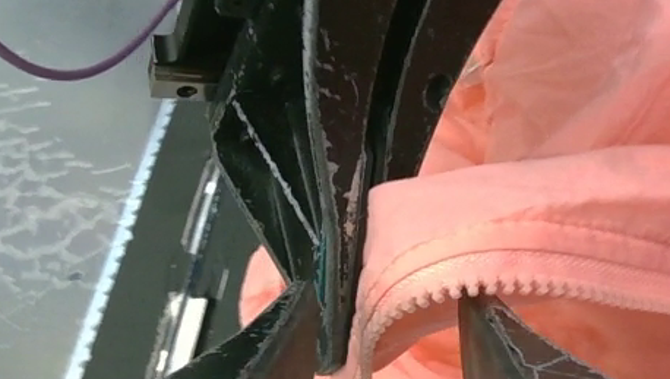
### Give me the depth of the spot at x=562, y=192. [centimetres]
approx. 13.3 centimetres

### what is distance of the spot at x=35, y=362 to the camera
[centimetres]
approx. 37.5 centimetres

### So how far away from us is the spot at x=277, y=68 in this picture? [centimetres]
approx. 17.0 centimetres

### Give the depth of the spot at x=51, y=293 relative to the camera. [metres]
approx. 0.400 metres

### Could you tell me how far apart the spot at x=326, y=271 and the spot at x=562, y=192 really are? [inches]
approx. 2.5 inches

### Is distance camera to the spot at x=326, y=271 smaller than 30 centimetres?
yes

